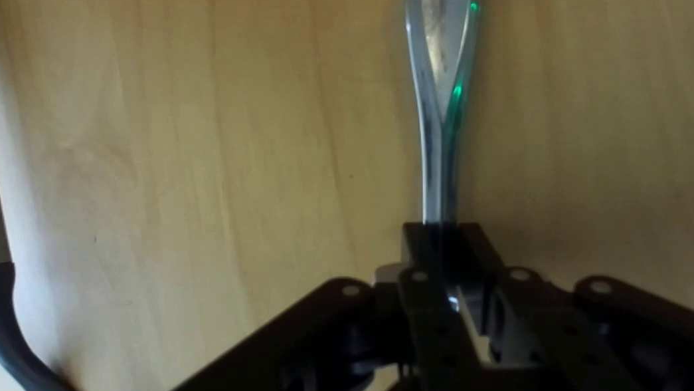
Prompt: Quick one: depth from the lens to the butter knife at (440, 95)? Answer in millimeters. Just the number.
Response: 163

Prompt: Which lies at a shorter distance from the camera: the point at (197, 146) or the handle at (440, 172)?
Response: handle at (440, 172)

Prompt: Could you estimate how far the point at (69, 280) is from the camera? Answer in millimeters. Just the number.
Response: 258

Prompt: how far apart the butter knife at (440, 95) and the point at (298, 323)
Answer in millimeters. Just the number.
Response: 93

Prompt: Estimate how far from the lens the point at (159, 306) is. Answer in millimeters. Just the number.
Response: 235

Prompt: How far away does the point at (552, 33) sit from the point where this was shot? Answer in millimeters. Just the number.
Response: 159

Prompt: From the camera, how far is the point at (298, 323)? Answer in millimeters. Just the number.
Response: 107

